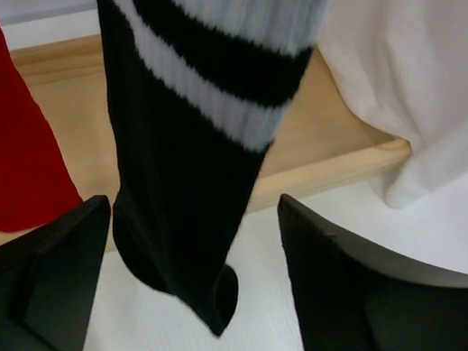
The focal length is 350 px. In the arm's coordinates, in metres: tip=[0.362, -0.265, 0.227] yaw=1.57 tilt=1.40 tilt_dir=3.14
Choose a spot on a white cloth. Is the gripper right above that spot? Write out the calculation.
White cloth: at (396, 38)
Where the gripper would land: (181, 290)
Error right in the picture ≈ 0.204 m
Error up in the picture ≈ 0.215 m
Picture right, in the arm's axes = (cos(yaw), sin(yaw)) = (cos(1.57), sin(1.57)) = (0.001, 1.000)
Picture up, in the arm's axes = (-sin(yaw), cos(yaw)) = (-1.000, 0.001)
Move = error right · picture right + error up · picture up = 0.204 · (0.001, 1.000) + 0.215 · (-1.000, 0.001) = (-0.215, 0.204) m
New position = tip + move = (0.362, -0.265) + (-0.215, 0.204) = (0.147, -0.061) m
Length of the move = √((-0.215)² + 0.204²) = 0.296 m
Lined up (within 0.02 m)? 0.296 ≥ 0.02, so no
